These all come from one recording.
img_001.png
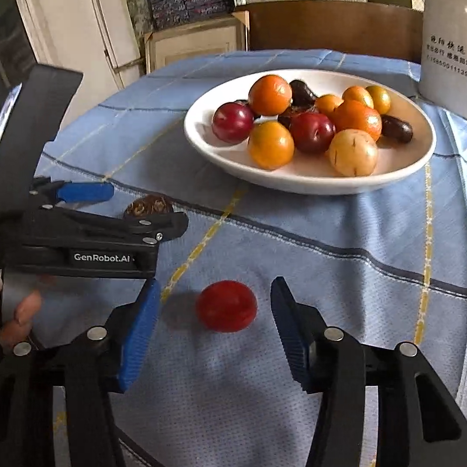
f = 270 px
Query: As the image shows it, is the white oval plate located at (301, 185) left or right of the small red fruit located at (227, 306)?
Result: right
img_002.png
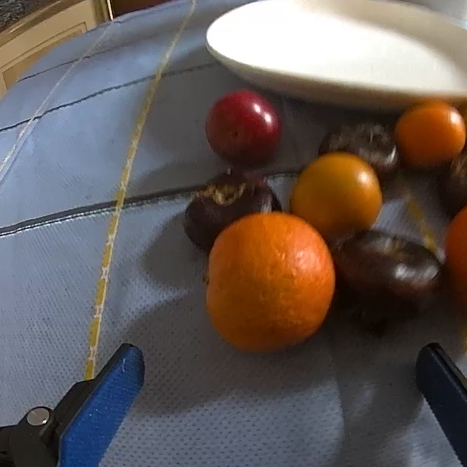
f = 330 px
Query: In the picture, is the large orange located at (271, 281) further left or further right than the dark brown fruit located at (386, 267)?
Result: left
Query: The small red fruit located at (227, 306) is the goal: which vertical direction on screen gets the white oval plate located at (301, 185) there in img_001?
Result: down
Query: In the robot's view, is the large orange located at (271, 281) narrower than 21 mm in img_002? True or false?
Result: False.
